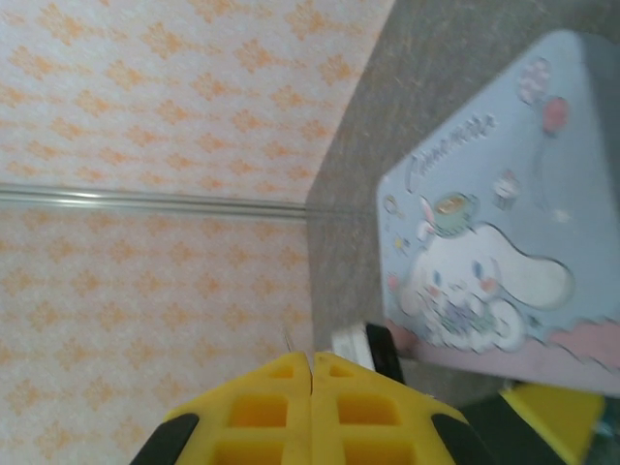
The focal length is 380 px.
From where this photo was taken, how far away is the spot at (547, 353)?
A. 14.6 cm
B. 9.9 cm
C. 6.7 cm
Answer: A. 14.6 cm
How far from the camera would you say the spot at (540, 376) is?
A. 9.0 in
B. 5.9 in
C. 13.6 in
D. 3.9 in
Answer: B. 5.9 in
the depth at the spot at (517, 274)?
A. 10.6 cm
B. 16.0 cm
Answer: B. 16.0 cm
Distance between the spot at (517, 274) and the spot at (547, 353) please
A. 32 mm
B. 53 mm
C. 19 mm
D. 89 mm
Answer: A. 32 mm
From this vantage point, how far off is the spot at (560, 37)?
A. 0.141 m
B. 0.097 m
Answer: A. 0.141 m
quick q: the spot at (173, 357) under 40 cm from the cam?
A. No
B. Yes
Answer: A. No
